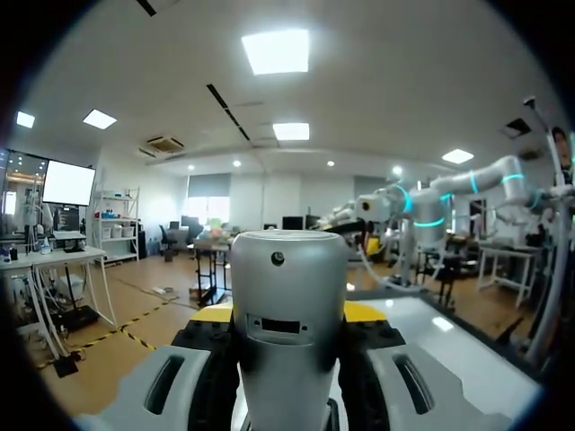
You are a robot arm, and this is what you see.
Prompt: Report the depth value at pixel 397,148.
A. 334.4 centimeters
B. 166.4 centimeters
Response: A. 334.4 centimeters

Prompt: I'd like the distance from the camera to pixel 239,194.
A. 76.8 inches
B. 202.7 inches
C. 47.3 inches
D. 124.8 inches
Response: B. 202.7 inches

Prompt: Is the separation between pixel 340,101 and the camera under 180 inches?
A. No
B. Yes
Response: B. Yes

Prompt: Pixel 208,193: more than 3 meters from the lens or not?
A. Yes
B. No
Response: A. Yes

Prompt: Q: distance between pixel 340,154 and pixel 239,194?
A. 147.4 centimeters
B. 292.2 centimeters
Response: B. 292.2 centimeters

